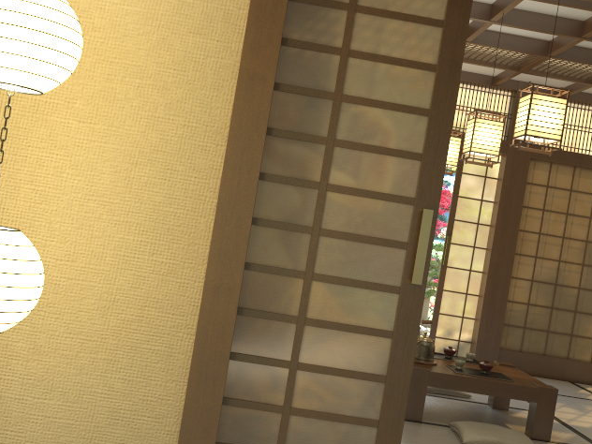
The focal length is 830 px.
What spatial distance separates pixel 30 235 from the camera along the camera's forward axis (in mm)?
3111

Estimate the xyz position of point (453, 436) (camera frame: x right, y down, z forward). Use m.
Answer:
(0.99, 1.34, 5.19)

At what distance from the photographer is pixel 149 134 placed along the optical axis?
3135 mm

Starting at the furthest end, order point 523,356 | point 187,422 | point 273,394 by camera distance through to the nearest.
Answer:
point 523,356 → point 273,394 → point 187,422

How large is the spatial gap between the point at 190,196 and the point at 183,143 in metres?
0.20

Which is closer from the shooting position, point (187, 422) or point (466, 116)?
point (187, 422)

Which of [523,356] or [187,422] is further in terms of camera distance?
[523,356]

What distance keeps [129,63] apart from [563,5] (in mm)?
3570

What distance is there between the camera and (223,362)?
3106mm

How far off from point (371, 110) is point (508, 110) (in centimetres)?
572

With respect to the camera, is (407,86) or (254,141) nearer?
(254,141)

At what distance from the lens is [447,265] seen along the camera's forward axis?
874 cm

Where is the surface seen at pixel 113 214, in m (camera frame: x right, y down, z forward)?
(-0.69, -0.03, 3.13)

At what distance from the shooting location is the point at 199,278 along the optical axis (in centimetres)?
315

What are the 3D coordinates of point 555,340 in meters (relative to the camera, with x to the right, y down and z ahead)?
(2.72, 1.24, 8.71)

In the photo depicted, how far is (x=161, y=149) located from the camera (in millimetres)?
3138

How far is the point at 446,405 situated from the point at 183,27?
158 inches

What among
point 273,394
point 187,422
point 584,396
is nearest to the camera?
point 187,422

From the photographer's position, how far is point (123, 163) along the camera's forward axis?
313 cm

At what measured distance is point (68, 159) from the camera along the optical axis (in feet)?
10.2

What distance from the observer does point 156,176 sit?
10.3 feet

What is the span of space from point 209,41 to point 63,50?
87 centimetres

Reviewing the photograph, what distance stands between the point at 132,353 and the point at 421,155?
1.37m
